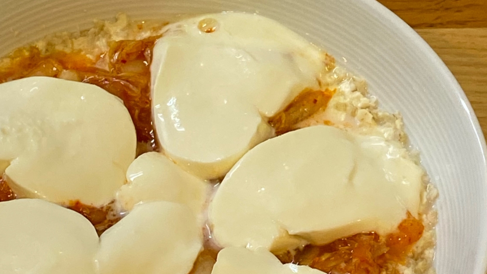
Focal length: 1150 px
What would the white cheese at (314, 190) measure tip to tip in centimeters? Around 6.8 cm
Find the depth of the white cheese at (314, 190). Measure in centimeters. Around 35.9 cm
